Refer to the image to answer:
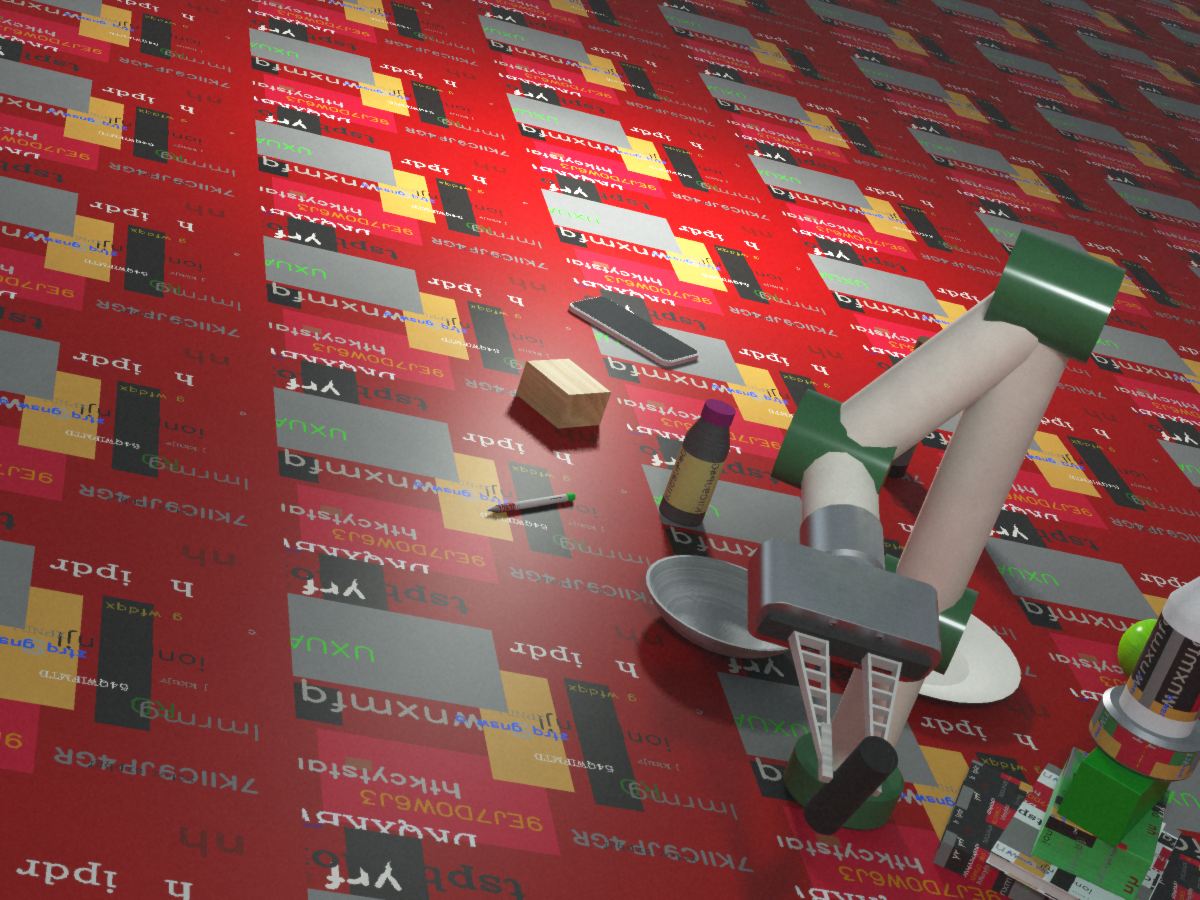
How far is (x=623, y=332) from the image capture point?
247.8cm

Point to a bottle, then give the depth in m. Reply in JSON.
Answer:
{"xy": [698, 465], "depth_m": 2.087}

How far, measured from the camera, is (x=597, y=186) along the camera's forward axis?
9.598 feet

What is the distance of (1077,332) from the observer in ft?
4.884

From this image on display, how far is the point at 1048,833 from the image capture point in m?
1.709

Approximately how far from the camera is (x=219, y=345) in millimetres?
2150

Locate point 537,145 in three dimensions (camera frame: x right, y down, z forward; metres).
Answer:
(-0.083, -0.406, 3.000)

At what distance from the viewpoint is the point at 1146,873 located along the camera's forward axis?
1.692 meters

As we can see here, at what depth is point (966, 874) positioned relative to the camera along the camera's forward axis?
1722 millimetres

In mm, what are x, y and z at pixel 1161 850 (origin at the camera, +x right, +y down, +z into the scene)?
(447, 319, 1787)

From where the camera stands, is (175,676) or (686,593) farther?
(686,593)

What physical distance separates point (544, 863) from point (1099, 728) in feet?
1.468

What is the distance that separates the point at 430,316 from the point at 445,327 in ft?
0.082

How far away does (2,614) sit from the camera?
5.367 ft

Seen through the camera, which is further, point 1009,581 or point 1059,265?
point 1009,581

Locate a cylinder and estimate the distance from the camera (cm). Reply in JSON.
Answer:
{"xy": [851, 785], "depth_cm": 138.3}

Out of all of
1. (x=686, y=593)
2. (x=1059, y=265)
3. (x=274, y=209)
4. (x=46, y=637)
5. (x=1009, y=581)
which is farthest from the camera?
(x=274, y=209)

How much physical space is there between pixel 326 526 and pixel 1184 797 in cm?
77.5

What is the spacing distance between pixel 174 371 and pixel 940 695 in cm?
75.4
